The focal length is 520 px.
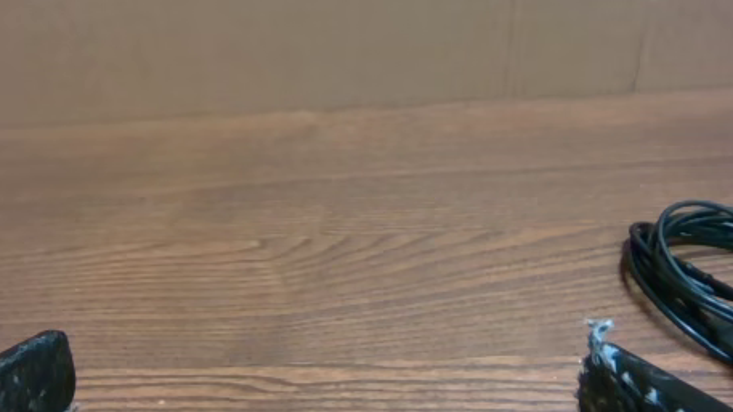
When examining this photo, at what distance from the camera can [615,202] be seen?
1.408ft

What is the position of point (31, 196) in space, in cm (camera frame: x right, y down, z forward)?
(-32.3, -0.9, 48.0)

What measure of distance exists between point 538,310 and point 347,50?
0.370m

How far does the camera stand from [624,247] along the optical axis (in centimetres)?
37.8

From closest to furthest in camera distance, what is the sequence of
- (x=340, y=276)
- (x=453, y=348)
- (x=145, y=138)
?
1. (x=453, y=348)
2. (x=340, y=276)
3. (x=145, y=138)

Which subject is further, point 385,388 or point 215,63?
point 215,63

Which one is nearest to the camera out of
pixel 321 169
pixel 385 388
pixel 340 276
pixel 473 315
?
pixel 385 388

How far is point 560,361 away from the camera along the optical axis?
0.302m

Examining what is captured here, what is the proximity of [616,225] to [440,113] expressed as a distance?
24.6 cm

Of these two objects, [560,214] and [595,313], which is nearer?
[595,313]

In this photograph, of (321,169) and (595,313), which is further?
(321,169)

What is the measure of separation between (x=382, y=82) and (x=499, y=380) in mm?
398

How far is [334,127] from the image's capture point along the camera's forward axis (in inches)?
22.56

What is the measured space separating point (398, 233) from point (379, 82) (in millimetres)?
259

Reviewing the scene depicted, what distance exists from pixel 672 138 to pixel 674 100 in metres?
0.101

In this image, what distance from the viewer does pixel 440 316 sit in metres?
0.333

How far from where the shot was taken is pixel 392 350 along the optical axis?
312 millimetres

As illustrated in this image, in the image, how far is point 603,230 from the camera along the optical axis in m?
0.400

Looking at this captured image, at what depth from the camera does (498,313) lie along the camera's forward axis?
334mm

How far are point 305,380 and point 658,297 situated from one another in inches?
8.57

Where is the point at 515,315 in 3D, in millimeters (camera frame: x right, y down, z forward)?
(92, 67, 332)

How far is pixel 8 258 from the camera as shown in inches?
15.72

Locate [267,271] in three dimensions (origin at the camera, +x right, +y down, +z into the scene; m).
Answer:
(-0.072, 0.047, 0.376)
